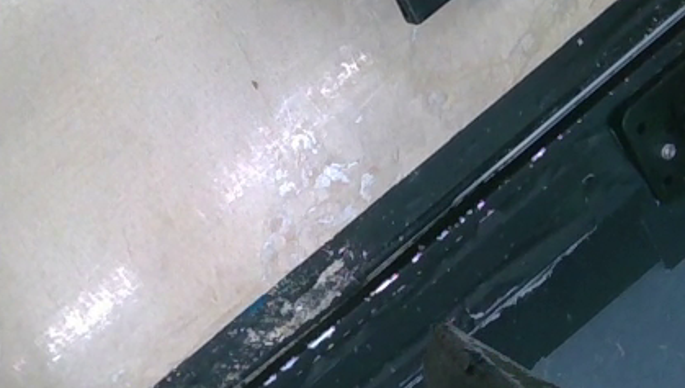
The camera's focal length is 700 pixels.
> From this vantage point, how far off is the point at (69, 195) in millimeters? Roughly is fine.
324 millimeters
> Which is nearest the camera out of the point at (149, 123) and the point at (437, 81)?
the point at (149, 123)
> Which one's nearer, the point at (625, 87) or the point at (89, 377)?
the point at (89, 377)
